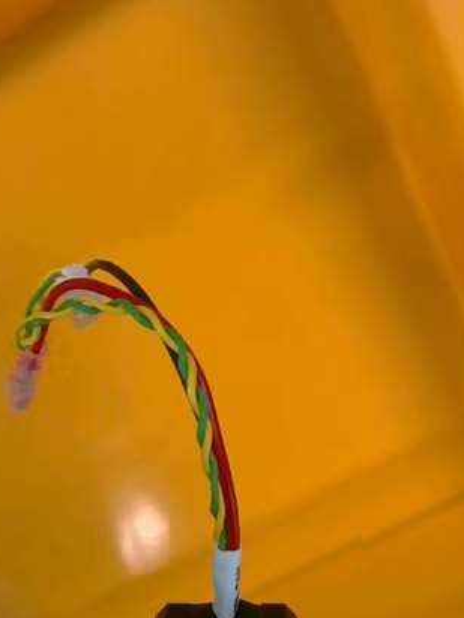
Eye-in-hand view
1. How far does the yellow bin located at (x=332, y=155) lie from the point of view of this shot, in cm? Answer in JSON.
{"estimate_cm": 22.0}
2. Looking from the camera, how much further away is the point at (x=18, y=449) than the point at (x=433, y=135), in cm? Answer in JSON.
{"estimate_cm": 5.8}
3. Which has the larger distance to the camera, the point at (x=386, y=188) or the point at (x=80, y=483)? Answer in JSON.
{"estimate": "point at (x=80, y=483)"}
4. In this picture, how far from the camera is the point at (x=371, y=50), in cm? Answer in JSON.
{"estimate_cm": 20.2}
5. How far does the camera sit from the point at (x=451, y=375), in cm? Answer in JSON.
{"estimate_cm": 26.2}
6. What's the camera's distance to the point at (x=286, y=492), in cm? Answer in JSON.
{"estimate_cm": 27.8}
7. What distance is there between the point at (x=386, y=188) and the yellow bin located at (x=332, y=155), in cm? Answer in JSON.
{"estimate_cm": 2.5}
